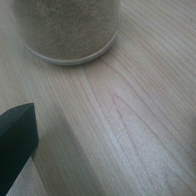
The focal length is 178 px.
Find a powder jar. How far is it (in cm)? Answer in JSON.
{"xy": [68, 30], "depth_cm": 11.9}
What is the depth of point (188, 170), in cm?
11.2
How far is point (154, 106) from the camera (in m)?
0.133
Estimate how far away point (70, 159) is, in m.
0.115
